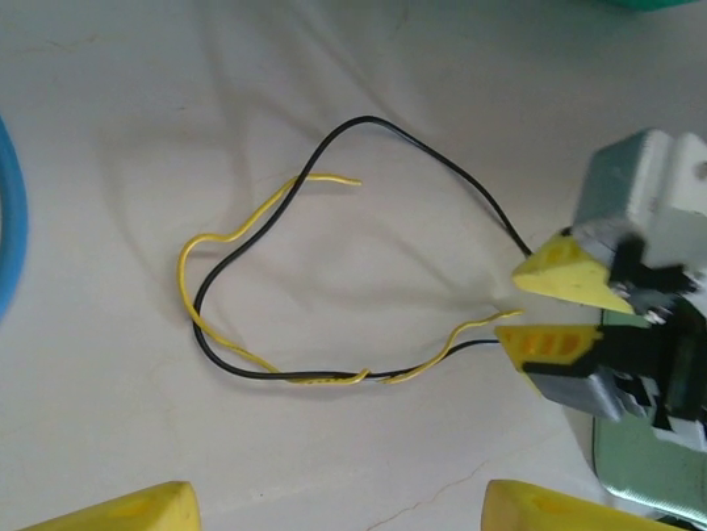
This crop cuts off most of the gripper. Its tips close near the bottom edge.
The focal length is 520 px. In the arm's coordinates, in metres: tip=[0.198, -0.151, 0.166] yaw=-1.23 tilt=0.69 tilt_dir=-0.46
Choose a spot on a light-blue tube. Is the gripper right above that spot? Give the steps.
Light-blue tube: pixel (12, 224)
Where the gripper would land: (162, 401)
Gap right in the image ≈ -0.056 m
Gap up in the image ≈ 0.072 m
Image right, in the arm's axes = (cos(yaw), sin(yaw)) = (cos(-1.23), sin(-1.23)) = (0.334, -0.942)
Image up, in the arm's axes = (-sin(yaw), cos(yaw)) = (0.942, 0.334)
Move = gap right × image right + gap up × image up = -0.056 × (0.334, -0.942) + 0.072 × (0.942, 0.334) = (0.049, 0.077) m
New position = tip + move = (0.198, -0.151) + (0.049, 0.077) = (0.247, -0.074) m
Length of the move = √(0.049² + 0.077²) = 0.091 m
Lined up (within 0.02 m)? 0.091 ≥ 0.02, so no
